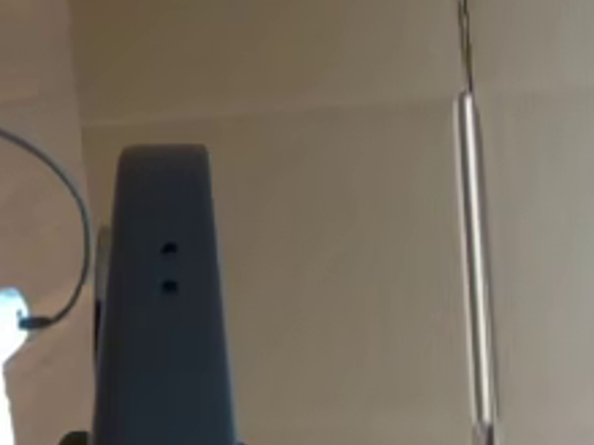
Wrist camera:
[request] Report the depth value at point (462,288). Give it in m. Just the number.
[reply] 1.021
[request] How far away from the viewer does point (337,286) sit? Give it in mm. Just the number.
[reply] 1027
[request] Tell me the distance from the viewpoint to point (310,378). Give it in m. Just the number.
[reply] 1.053
